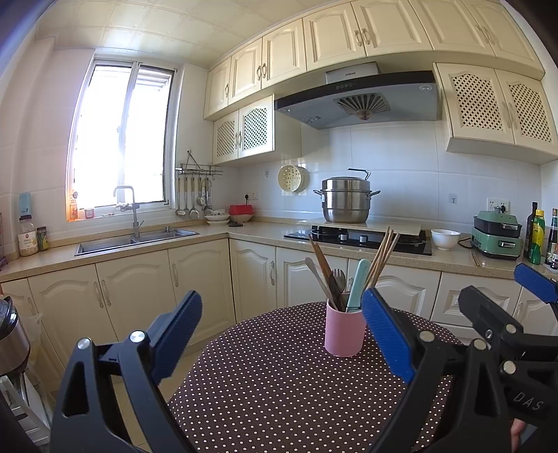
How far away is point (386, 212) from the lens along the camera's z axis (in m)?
1.249

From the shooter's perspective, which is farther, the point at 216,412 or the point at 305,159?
the point at 305,159

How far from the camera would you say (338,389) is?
0.274 meters

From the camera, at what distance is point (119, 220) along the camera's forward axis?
4.007ft

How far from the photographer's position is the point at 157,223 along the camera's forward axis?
1473 millimetres

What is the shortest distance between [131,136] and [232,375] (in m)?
1.801

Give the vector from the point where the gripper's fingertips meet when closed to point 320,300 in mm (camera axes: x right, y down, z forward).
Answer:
(192, 291, 859)

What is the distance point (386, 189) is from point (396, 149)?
268mm

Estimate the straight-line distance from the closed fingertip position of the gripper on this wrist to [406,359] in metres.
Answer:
0.086

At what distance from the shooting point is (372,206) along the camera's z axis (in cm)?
130.6

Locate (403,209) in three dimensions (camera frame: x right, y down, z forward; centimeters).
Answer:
(76.0, -14.6, 117.1)

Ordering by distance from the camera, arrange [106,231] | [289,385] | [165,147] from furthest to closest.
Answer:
[165,147] → [106,231] → [289,385]

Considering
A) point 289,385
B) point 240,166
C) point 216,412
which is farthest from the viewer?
point 240,166

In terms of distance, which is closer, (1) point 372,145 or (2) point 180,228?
(1) point 372,145

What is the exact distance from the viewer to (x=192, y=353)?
115.7 cm

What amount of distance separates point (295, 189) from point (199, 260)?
0.879 meters

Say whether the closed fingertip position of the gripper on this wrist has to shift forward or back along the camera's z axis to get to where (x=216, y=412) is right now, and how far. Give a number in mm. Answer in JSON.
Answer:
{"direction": "forward", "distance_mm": 92}

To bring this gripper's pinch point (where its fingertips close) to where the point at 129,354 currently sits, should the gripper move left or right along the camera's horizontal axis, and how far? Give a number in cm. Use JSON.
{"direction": "left", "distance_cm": 5.6}

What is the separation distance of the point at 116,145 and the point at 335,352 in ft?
6.037

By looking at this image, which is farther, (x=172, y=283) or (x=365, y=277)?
(x=172, y=283)

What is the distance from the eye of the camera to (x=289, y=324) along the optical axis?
475mm

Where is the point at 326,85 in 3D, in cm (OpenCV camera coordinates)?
(22.4, -72.9, 86.4)

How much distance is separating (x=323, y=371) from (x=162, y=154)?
1874 millimetres

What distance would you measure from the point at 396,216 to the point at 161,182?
1.801 meters

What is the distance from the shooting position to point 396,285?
744 millimetres

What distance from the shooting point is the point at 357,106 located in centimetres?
99.8

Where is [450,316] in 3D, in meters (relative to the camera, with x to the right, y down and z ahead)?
(0.661, 0.326, 0.597)
